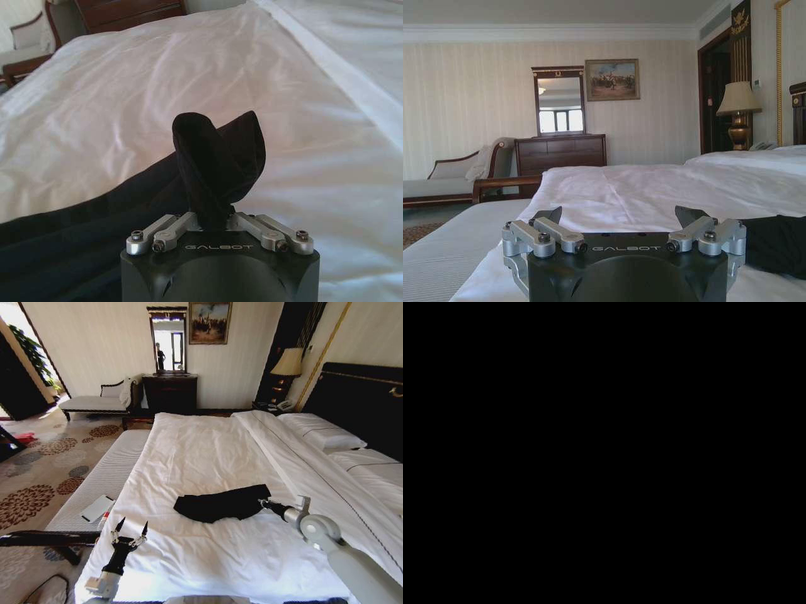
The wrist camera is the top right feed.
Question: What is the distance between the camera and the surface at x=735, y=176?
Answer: 1.02 m

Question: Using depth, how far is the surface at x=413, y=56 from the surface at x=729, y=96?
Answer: 4.08 m

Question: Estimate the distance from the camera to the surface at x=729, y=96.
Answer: 2.56 m

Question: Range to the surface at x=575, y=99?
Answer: 3.64 m

